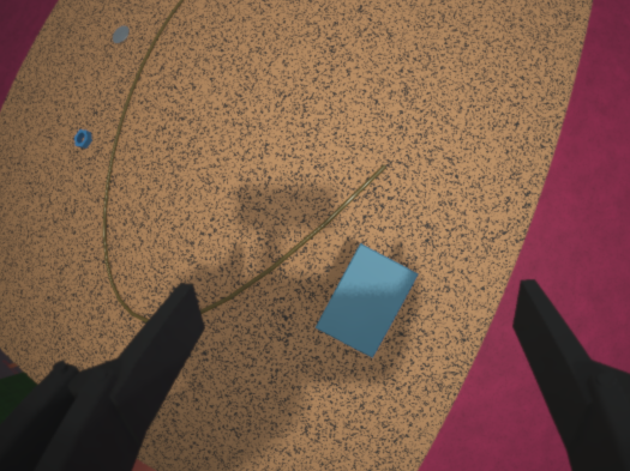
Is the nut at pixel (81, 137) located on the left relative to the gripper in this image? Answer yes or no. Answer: yes
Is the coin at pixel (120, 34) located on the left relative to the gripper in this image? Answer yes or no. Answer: yes
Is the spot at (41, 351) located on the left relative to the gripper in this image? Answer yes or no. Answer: yes
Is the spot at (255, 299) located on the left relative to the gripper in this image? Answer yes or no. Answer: yes
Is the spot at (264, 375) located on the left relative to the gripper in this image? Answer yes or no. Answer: yes
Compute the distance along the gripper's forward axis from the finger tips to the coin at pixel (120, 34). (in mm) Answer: 250 millimetres
